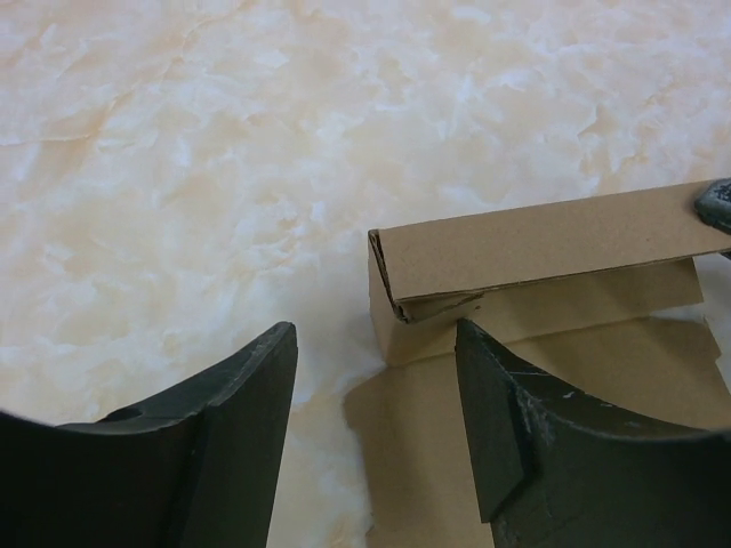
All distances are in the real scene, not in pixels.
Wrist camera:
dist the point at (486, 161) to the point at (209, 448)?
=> Roughly 8.2 inches.
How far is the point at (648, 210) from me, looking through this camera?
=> Somewhere near 4.9 inches.
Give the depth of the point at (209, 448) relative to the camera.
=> About 2.8 inches from the camera.
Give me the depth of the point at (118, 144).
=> Around 9.5 inches.
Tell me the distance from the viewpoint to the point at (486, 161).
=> I'd say 9.4 inches.
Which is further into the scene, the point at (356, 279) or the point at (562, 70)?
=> My answer is the point at (562, 70).
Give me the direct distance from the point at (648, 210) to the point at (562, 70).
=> I get 7.0 inches.
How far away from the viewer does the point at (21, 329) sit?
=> It's 7.9 inches away.
